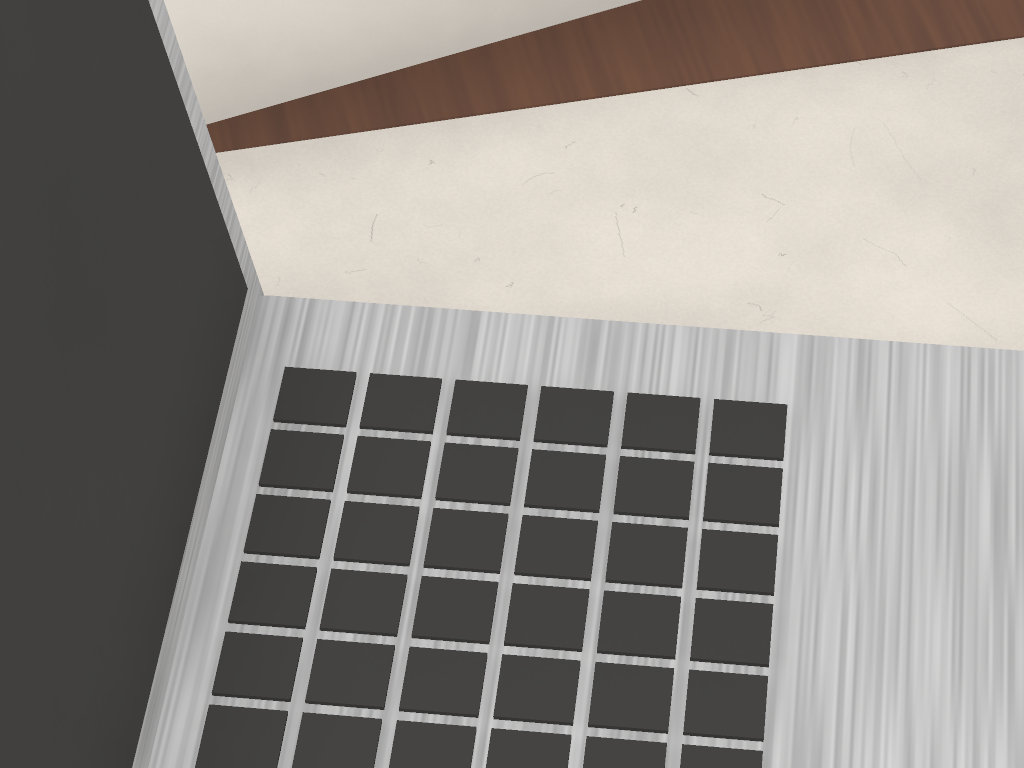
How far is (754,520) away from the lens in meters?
0.670

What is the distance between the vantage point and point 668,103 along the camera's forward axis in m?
0.783

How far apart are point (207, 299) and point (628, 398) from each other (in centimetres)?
9.4

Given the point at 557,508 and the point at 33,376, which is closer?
the point at 33,376

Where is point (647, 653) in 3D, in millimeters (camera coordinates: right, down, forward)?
(28, 55, 645)

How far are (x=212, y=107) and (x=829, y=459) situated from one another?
0.616 ft

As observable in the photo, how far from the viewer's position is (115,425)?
618mm

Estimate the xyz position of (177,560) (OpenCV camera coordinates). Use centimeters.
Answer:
(-6.8, 3.6, 65.0)

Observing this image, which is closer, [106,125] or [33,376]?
[33,376]

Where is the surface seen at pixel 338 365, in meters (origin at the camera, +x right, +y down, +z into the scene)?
(-0.038, -0.004, 0.704)

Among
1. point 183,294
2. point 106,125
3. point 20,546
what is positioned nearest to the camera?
point 20,546

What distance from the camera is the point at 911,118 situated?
77.8 centimetres

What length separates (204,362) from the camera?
0.675m

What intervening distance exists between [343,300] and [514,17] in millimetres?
102

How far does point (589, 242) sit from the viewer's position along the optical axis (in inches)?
29.46

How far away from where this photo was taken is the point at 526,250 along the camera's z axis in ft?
2.449

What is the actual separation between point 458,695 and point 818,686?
0.073 m

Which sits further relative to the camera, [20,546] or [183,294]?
[183,294]

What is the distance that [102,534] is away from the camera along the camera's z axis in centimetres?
60.7

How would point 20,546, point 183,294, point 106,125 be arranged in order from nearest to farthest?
1. point 20,546
2. point 106,125
3. point 183,294

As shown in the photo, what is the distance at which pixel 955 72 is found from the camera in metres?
0.790

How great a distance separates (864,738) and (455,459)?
111mm

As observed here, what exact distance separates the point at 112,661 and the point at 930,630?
16.7 cm
